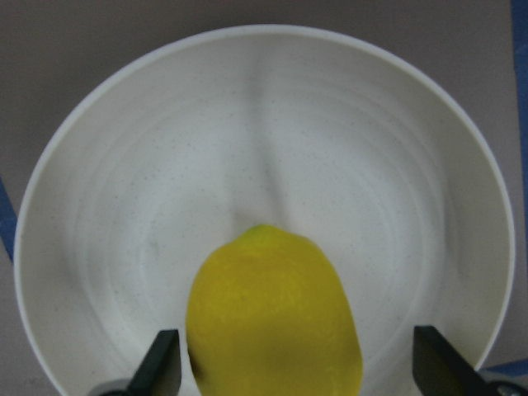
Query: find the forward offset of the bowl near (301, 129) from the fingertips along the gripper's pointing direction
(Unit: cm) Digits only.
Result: 0.8
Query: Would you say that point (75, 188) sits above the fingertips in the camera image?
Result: yes
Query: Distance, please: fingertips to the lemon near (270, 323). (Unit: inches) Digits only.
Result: 1.7
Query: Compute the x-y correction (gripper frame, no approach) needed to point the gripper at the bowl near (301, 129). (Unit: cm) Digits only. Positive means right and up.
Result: [0.3, 8.5]
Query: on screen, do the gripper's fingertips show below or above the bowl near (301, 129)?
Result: below
